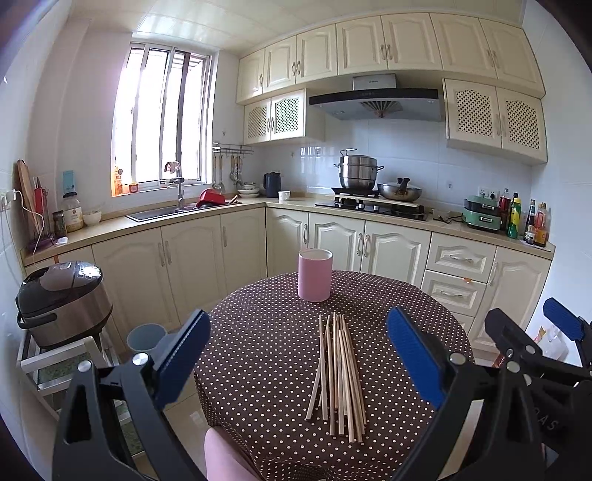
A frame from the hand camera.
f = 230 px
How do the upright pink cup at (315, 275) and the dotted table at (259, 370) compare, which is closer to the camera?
the dotted table

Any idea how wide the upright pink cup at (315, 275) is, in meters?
around 0.083m

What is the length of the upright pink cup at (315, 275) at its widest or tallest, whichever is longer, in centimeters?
around 13.9cm

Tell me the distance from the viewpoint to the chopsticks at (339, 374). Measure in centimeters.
around 33.4cm

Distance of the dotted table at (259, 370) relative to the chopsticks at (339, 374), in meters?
around 0.133m

